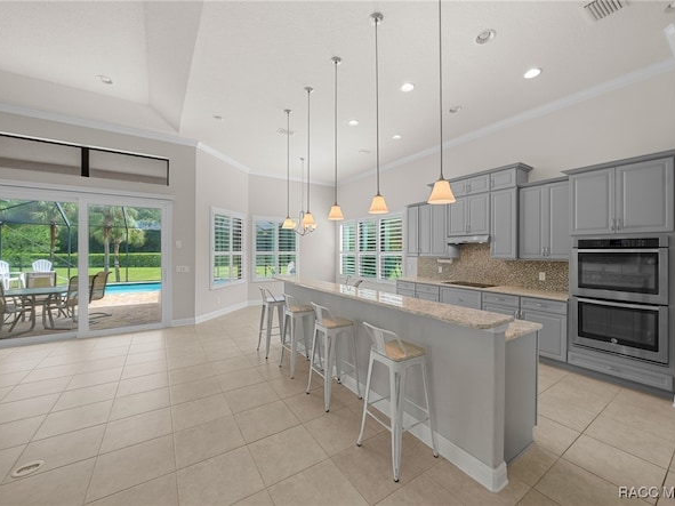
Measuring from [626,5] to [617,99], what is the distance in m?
1.48

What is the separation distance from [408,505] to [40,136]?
6439 mm

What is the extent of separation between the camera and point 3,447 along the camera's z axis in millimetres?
2156

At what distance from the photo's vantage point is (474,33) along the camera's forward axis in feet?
8.63

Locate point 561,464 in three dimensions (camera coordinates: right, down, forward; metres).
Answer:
(1.54, 1.45, 1.93)

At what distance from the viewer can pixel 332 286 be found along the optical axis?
344cm

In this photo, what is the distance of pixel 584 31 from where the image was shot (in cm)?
259

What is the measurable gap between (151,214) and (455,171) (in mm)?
5605

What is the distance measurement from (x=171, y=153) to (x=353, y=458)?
5.62m

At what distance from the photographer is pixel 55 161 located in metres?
4.48

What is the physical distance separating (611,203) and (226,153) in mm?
6366

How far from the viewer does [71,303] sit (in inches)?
185

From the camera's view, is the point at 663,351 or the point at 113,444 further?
the point at 663,351

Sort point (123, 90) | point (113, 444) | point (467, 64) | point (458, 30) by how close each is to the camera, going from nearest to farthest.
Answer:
point (113, 444) → point (458, 30) → point (467, 64) → point (123, 90)

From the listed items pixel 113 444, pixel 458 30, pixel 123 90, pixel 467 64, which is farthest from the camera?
pixel 123 90

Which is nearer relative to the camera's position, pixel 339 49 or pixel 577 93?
pixel 339 49

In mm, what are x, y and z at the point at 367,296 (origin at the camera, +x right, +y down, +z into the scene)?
(274, 401, 2610)

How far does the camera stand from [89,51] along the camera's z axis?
125 inches

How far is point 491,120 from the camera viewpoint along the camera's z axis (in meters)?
4.38

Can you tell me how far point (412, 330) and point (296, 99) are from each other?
3307mm

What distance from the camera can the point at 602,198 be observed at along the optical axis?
3.10 meters

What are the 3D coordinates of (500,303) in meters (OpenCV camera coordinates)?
(2.23, 0.69, 3.85)

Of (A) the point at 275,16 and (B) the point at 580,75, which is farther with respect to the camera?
(B) the point at 580,75
